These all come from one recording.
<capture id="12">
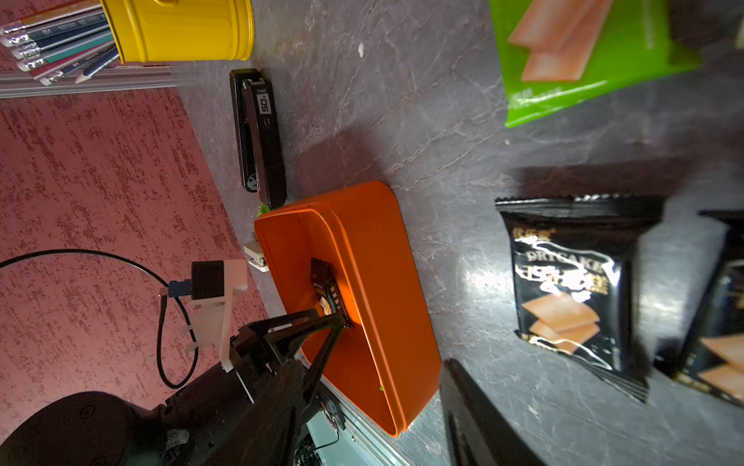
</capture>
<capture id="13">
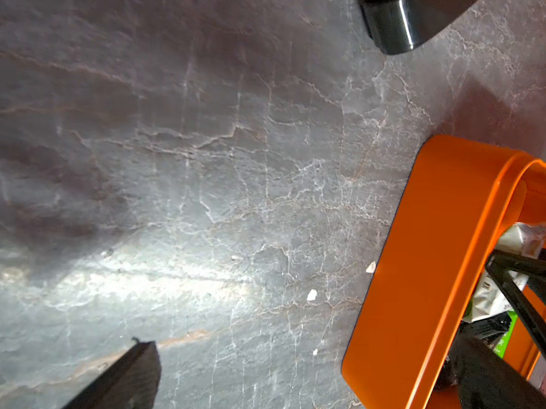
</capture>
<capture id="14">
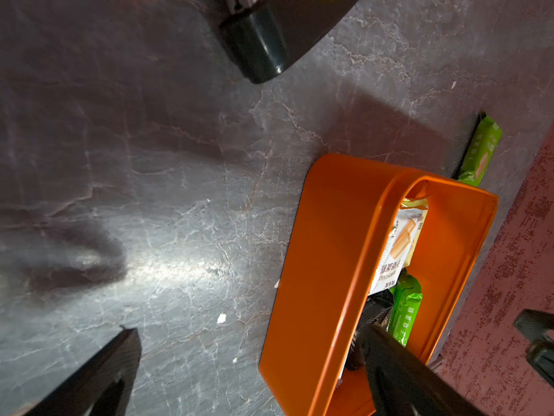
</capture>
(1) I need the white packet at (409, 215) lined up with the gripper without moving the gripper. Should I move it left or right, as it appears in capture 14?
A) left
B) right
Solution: A
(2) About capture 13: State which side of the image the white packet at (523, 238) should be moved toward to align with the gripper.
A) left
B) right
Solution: A
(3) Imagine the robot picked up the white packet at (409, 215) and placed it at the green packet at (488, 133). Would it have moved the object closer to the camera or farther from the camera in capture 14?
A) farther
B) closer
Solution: A
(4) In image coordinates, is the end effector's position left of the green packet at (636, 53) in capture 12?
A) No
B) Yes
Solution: B
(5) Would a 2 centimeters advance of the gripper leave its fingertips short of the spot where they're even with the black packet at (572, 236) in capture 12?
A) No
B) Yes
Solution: B
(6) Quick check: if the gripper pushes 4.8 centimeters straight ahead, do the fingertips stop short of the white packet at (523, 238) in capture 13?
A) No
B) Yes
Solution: B
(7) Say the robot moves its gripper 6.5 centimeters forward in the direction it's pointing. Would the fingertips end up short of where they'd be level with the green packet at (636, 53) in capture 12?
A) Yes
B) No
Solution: B
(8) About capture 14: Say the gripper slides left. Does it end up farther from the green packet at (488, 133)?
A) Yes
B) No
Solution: A
